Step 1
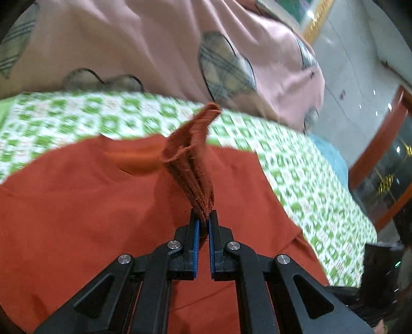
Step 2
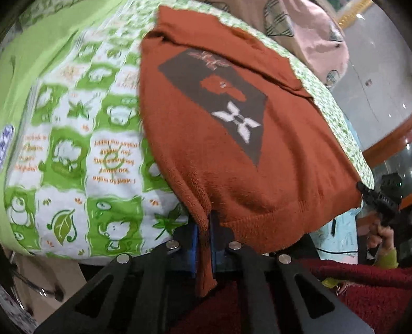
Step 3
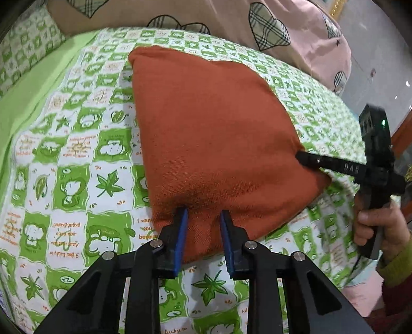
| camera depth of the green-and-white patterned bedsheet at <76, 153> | 127 mm |
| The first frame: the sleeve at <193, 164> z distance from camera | 106 mm |
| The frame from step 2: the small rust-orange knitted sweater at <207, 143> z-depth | 146 mm |
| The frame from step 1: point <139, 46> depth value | 243 mm |
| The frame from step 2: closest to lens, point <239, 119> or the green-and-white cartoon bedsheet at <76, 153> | the green-and-white cartoon bedsheet at <76, 153> |
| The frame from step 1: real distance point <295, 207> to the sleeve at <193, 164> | 300 mm |
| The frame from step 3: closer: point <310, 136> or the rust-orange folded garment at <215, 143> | the rust-orange folded garment at <215, 143> |
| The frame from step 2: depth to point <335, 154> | 312 mm |
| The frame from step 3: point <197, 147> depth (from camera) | 134 mm |
